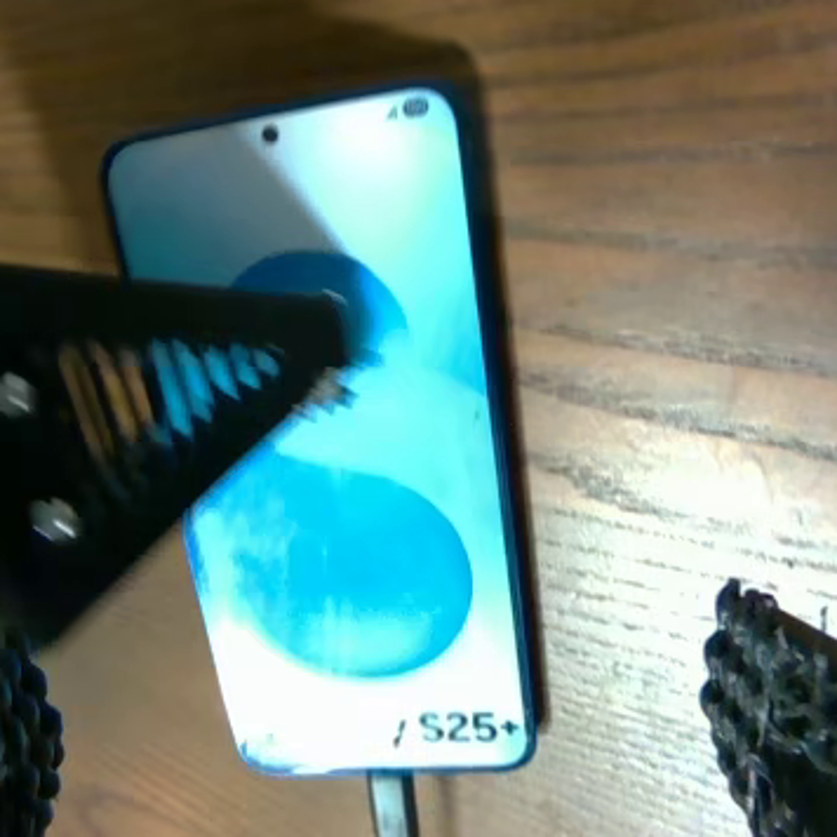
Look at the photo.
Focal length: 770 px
### How far does the glowing phone sit from the gripper fingertips?
0.085m

